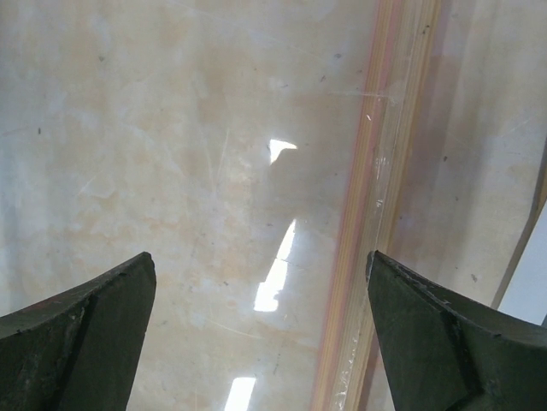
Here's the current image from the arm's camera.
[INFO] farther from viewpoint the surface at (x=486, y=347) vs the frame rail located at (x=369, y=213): frame rail located at (x=369, y=213)
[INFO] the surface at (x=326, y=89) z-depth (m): 0.174
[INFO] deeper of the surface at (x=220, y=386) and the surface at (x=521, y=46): surface at (x=220, y=386)
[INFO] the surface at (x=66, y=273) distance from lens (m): 0.288
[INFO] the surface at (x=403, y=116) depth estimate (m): 0.161
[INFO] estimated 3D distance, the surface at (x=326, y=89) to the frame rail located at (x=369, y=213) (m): 0.062
